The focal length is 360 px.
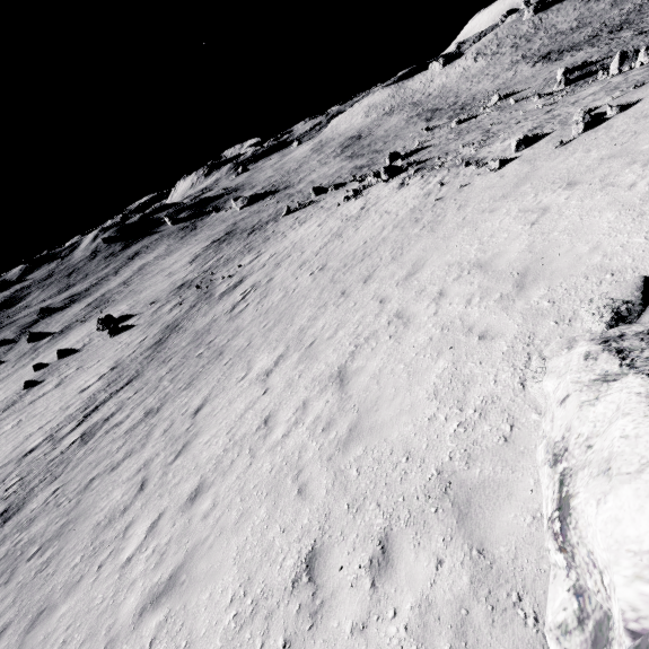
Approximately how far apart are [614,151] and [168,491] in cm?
1369

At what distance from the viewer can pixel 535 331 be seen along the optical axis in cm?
578

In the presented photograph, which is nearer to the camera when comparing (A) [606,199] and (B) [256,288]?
(A) [606,199]

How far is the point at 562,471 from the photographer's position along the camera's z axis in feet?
11.6

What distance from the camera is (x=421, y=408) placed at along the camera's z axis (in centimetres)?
615

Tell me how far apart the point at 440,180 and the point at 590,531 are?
18.7 m

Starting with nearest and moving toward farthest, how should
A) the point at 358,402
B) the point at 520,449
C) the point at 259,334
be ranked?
the point at 520,449 < the point at 358,402 < the point at 259,334

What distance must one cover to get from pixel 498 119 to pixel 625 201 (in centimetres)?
3481

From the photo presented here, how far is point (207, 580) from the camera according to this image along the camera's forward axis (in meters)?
5.90

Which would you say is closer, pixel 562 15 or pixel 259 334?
pixel 259 334

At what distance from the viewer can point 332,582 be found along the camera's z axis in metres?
4.64

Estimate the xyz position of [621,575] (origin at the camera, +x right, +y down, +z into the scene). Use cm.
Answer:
(190, 161, 240)

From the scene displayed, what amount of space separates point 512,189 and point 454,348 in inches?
281

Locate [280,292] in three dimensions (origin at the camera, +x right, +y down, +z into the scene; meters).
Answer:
(-2.18, -1.55, 17.49)

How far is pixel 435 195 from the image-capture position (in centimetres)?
1645

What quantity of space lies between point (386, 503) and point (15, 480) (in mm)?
16836

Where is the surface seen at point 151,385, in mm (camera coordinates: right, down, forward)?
(-7795, 2730, 15985)

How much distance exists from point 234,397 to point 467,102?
66.7 metres

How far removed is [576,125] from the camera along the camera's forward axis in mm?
11642

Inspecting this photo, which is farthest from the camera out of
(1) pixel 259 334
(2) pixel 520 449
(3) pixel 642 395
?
(1) pixel 259 334

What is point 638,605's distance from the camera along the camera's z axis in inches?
88.1

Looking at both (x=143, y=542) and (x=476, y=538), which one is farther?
(x=143, y=542)

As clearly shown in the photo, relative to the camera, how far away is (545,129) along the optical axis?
1506cm
